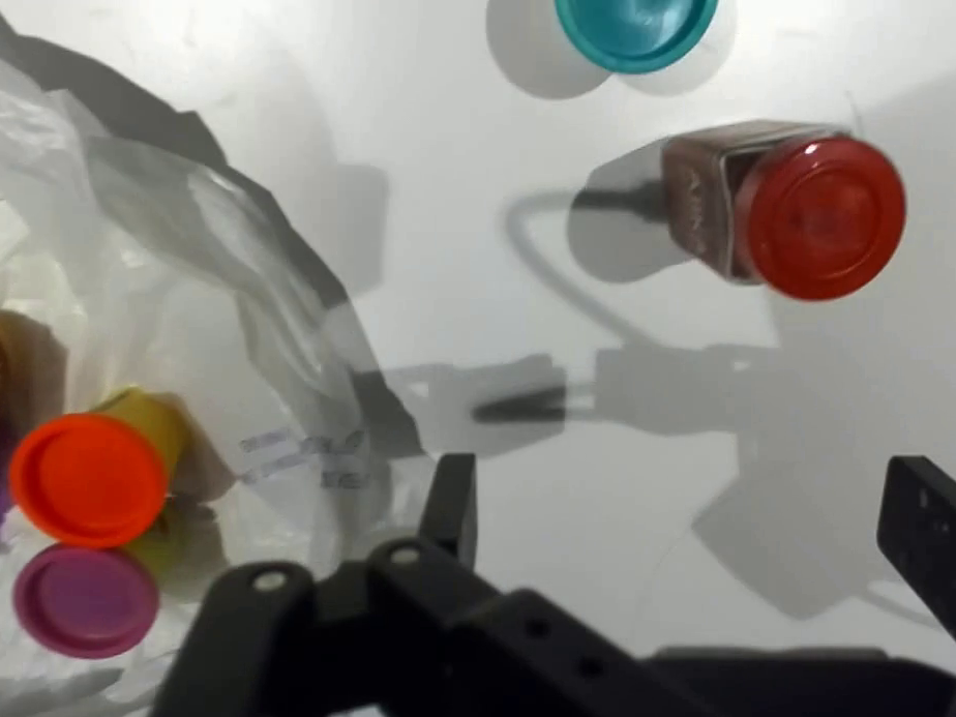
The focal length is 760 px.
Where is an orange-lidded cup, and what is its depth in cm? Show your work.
Position in the image: (89, 478)
Edges: (81, 413), (133, 541)
Size in pixels = √((133 − 81)² + (541 − 413)²) = 138 px
Real size ≈ 5.0 cm
Depth = focal length × real size ÷ size in pixels = 760 × 5.0 ÷ 138 = 27.5 cm
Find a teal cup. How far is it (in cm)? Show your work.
Position in the image: (637, 31)
Edges: (567, 37), (701, 37)
Size in pixels = 701 − 567 = 134 px
Real size ≈ 4.1 cm
Depth = focal length × real size ÷ size in pixels = 760 × 4.1 ÷ 134 = 23.3 cm
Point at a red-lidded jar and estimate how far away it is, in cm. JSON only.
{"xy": [820, 216], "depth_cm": 20.0}
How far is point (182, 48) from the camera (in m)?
0.28
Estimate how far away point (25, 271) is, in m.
0.30
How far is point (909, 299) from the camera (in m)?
0.33
